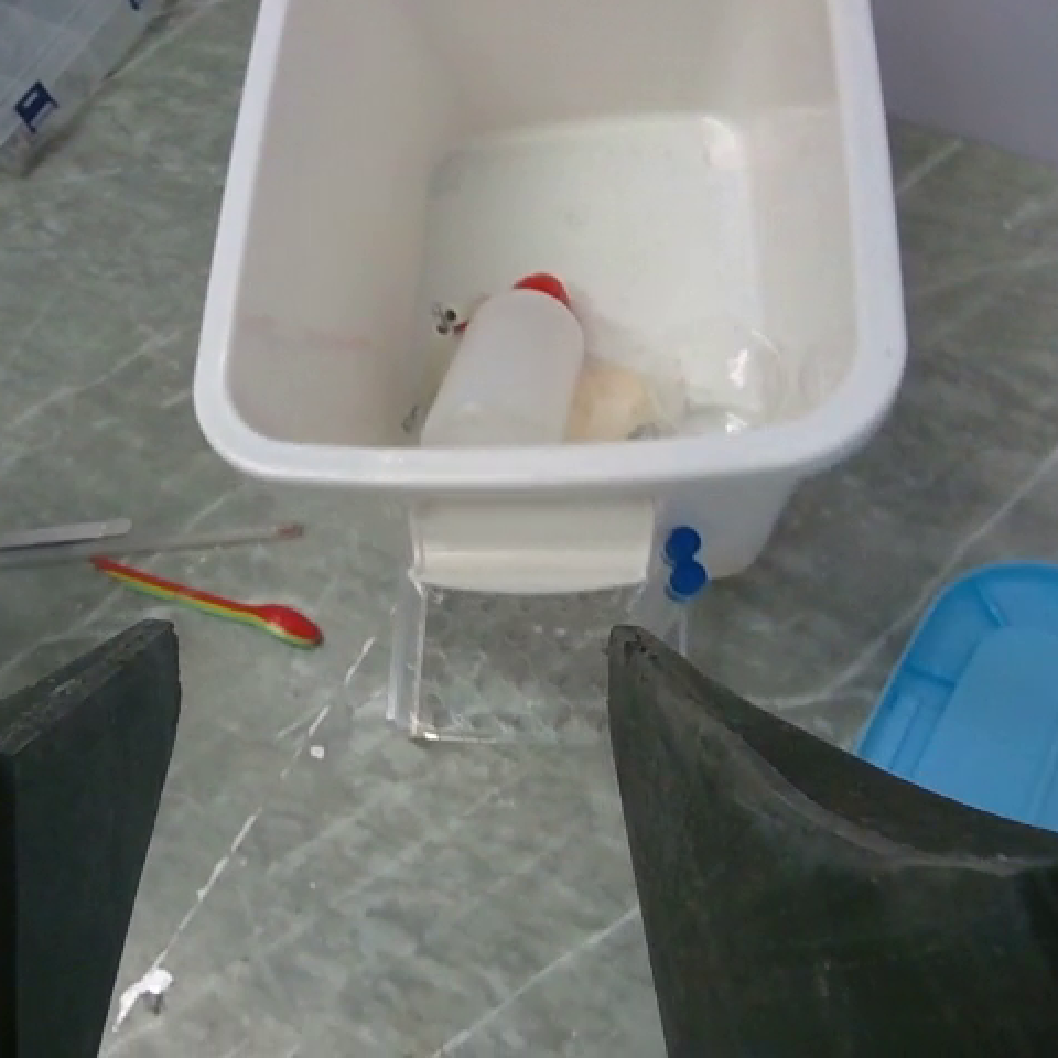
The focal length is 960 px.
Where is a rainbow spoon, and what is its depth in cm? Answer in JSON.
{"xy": [261, 616], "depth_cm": 49.0}
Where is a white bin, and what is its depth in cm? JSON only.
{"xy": [631, 144], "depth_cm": 55.0}
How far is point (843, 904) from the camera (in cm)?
6.5
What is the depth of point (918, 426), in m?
0.452
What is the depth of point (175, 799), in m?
0.471
